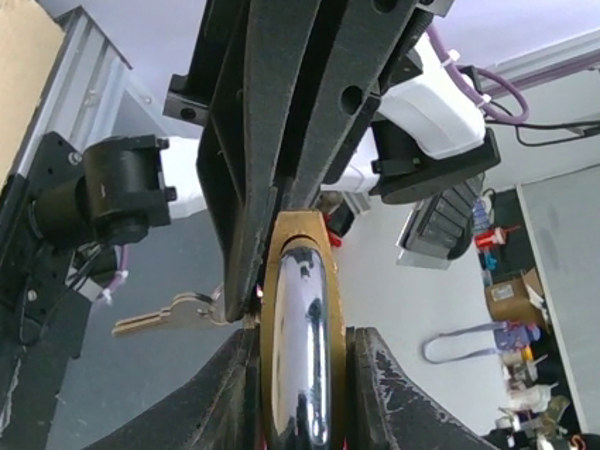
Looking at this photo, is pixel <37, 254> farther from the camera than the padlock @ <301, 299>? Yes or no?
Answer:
yes
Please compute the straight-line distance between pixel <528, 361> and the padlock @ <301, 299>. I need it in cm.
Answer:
Around 281.8 centimeters.
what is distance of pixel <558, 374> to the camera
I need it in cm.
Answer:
Pixel <558, 374> sits about 264.3 centimeters away.
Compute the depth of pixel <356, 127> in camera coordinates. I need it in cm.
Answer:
It's roughly 23.9 centimeters from the lens.
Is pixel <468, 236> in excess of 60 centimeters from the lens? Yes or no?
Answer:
yes
